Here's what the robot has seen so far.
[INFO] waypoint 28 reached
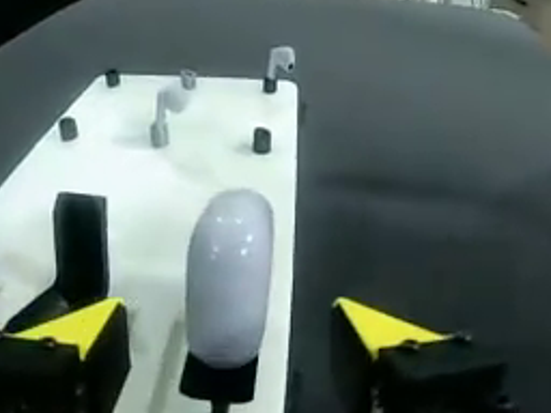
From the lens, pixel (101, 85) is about 326 millimeters away.
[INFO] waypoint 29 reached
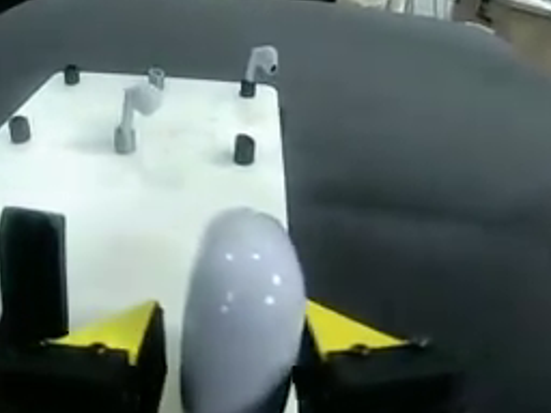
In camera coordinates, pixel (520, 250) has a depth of 200 millimeters.
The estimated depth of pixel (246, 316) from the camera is 85 millimeters.
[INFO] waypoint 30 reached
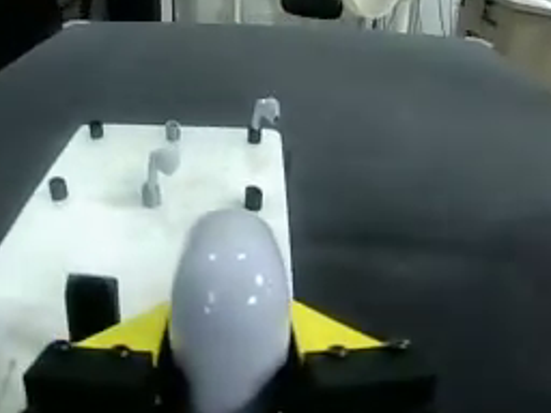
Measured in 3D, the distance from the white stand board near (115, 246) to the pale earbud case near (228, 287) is 157 millimeters.
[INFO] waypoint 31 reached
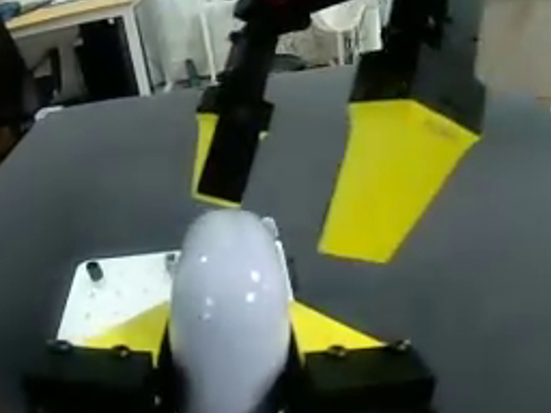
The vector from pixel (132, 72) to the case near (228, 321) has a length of 2316 millimeters.
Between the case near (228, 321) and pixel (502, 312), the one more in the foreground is the case near (228, 321).
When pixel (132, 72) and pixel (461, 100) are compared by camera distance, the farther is pixel (132, 72).
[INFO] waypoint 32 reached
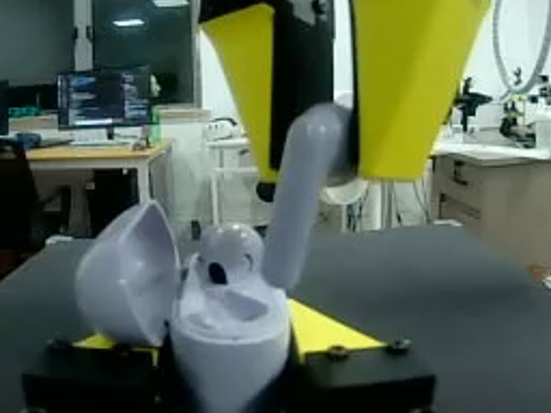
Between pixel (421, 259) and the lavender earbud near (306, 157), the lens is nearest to the lavender earbud near (306, 157).
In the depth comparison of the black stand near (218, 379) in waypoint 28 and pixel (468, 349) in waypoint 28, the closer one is pixel (468, 349) in waypoint 28.
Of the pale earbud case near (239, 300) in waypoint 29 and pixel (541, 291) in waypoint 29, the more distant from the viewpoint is pixel (541, 291) in waypoint 29.
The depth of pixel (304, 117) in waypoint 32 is 75 millimeters.
